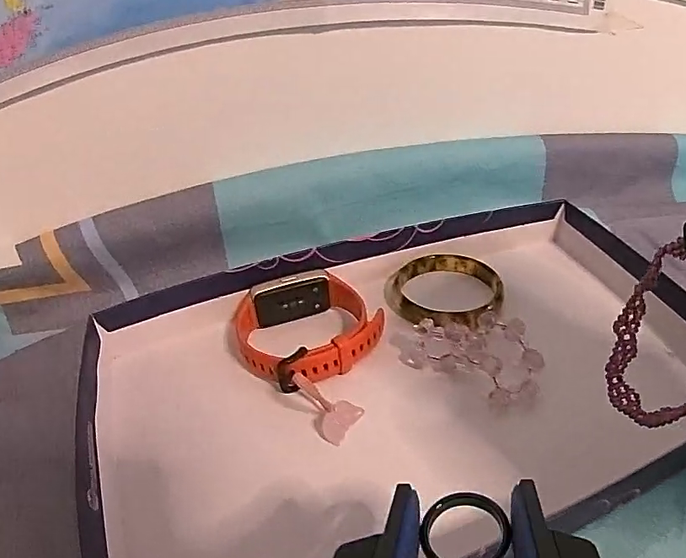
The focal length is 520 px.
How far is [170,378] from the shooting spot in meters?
0.250

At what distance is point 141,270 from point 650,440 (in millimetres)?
319

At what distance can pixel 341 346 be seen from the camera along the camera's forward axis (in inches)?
9.17

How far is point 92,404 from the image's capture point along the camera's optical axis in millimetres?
214

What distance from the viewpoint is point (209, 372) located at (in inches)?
9.89

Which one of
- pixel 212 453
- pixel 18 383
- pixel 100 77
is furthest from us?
pixel 100 77

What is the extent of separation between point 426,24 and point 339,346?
238 millimetres

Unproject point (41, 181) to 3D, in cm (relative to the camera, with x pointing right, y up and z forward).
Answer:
(-20.4, 7.1, 30.1)

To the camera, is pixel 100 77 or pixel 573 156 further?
pixel 573 156

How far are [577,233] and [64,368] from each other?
1.067 ft

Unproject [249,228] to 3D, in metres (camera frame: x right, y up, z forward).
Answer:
(-0.063, 0.035, 0.346)

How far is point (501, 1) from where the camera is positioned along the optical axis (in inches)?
13.13

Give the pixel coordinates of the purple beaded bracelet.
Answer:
[635,363]

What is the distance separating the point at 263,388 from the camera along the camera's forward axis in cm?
24.0

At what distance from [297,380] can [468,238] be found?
144mm

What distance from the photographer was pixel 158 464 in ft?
0.680

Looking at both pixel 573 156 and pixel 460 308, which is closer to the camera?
pixel 460 308

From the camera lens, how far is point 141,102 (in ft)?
0.993

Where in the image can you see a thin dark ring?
(463, 538)
